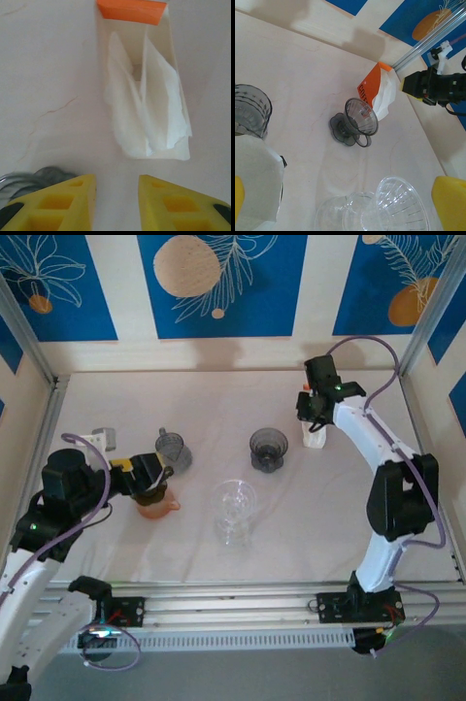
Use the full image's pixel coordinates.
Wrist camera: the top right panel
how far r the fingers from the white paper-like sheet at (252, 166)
I'd put it at 5.2 inches.
